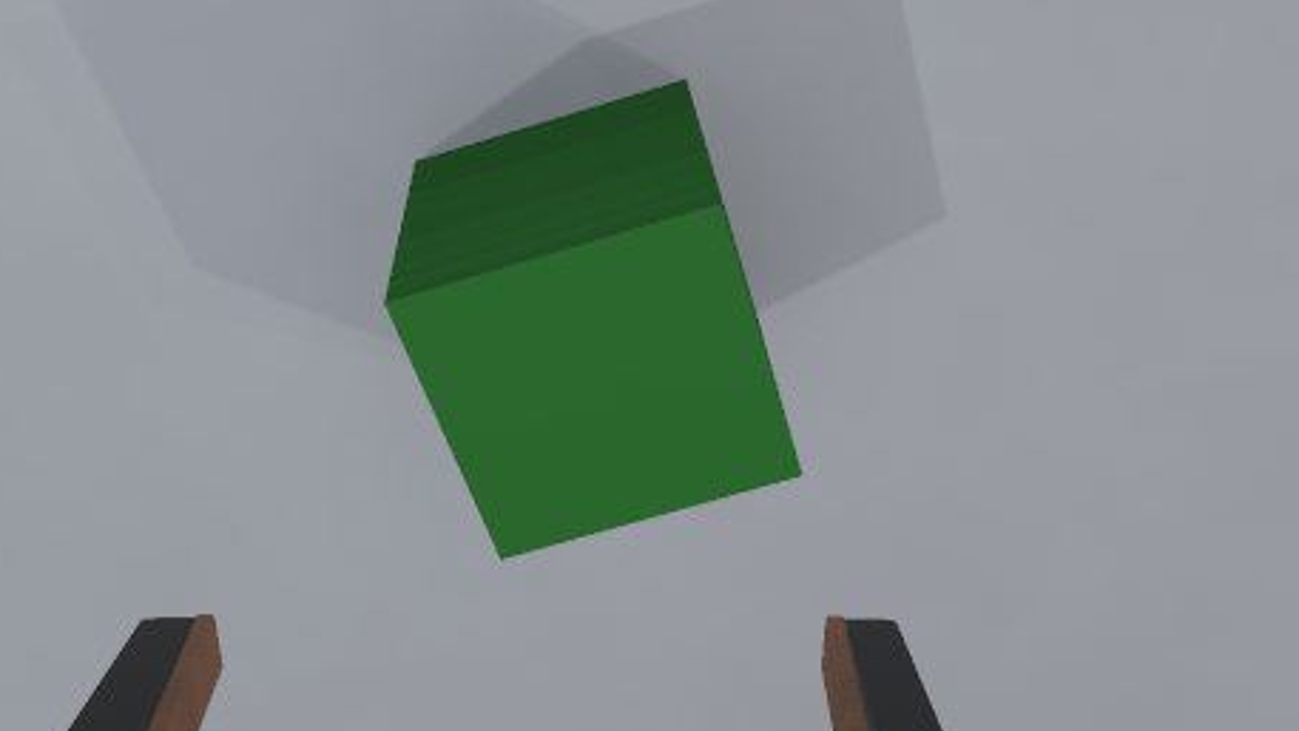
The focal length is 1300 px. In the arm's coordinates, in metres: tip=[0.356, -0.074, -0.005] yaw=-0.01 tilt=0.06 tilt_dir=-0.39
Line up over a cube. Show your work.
Cube: pixel (586, 322)
Going straight down, the gripper lands at: (528, 336)
Error right in the image ≈ 0.008 m
Error up in the image ≈ 0.002 m
Image right, in the arm's axes = (cos(yaw), sin(yaw)) = (cos(-0.01), sin(-0.01)) = (1.000, -0.010)
Image up, in the arm's axes = (-sin(yaw), cos(yaw)) = (0.010, 1.000)
Move = error right × image right + error up × image up = 0.008 × (1.000, -0.010) + 0.002 × (0.010, 1.000) = (0.008, 0.002) m
Target = tip + move = (0.356, -0.074) + (0.008, 0.002) = (0.364, -0.072) m
Distance to move = √(0.008² + 0.002²) = 0.008 m
Lined up before moving (within 0.02 m)? 0.008 < 0.02, so yes
